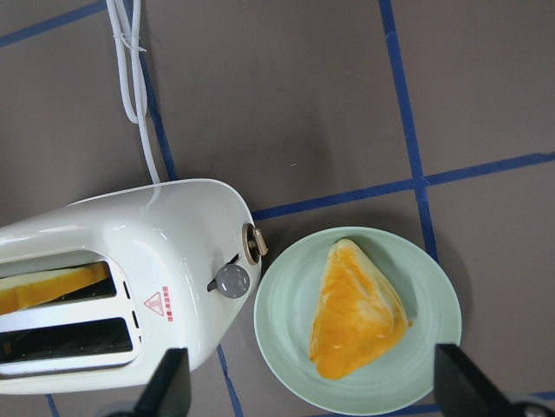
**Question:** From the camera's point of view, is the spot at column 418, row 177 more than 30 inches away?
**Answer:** No.

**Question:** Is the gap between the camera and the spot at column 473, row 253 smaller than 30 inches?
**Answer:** Yes.

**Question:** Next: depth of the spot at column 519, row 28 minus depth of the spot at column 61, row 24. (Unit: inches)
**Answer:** -2.8 inches.

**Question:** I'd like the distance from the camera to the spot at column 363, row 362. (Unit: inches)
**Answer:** 15.2 inches.

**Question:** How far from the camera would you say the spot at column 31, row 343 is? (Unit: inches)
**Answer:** 13.1 inches.

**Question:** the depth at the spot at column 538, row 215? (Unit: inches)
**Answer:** 14.4 inches.

